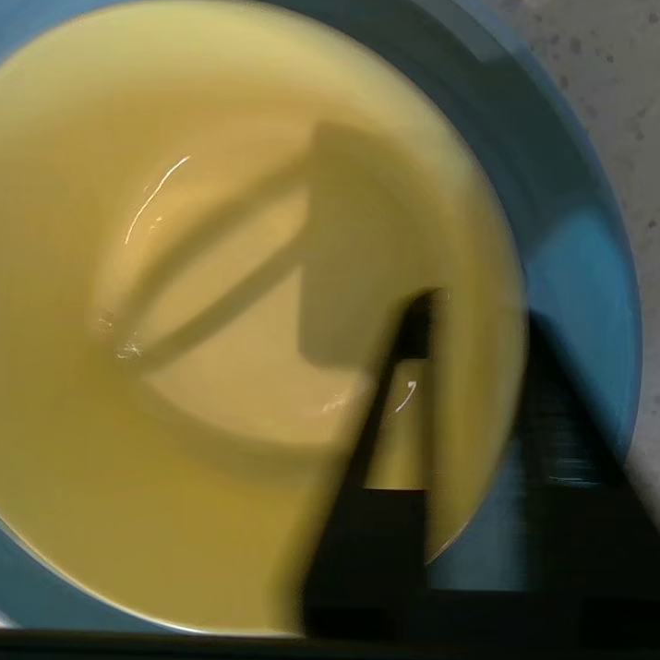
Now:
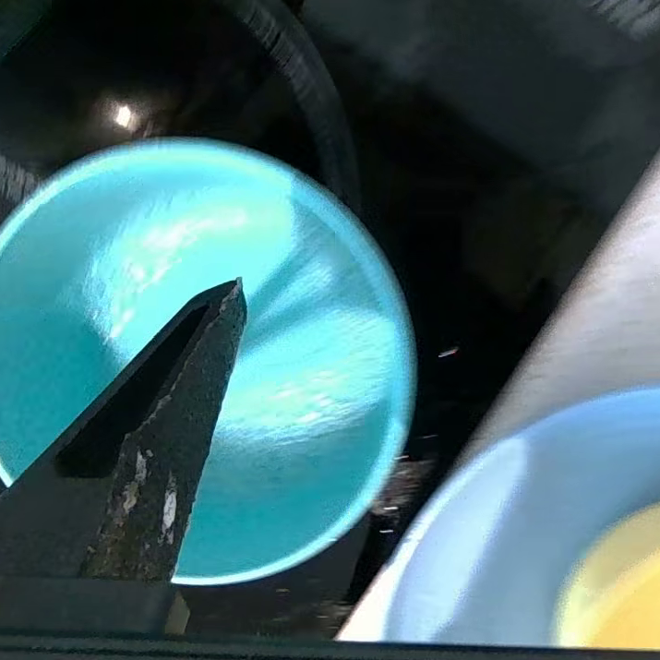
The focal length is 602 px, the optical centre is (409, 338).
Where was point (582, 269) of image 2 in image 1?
out of view
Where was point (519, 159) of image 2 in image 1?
out of view
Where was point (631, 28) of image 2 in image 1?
out of view
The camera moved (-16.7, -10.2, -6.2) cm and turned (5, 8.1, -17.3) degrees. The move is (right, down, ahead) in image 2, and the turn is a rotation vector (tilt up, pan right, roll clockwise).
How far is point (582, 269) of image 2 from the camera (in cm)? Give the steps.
In image 1: out of view, so can't triangulate
Estimated depth ≈ 19.0 cm
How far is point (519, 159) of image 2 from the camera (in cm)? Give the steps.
In image 1: out of view, so can't triangulate
Estimated depth ≈ 18.3 cm
